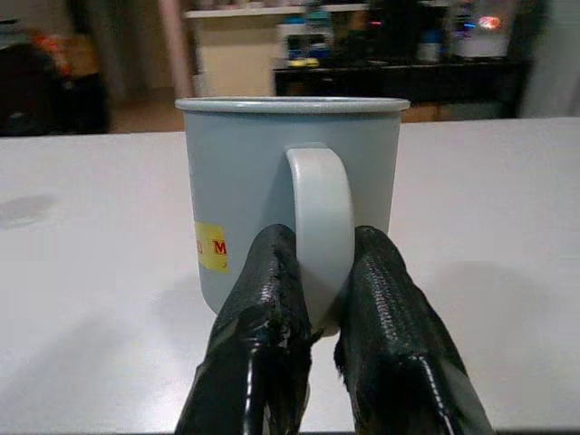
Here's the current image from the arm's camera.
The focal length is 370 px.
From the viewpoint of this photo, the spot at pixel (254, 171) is 109 millimeters away.
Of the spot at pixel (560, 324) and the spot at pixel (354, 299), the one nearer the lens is the spot at pixel (354, 299).
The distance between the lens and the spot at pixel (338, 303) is 79 millimeters.
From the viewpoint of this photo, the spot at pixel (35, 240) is 405 millimeters away.
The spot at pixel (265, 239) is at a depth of 82 millimeters.
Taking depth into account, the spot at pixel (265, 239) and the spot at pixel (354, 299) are 24 millimeters apart.
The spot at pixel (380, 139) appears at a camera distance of 113 millimeters.
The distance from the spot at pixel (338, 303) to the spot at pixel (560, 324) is 269 millimeters.
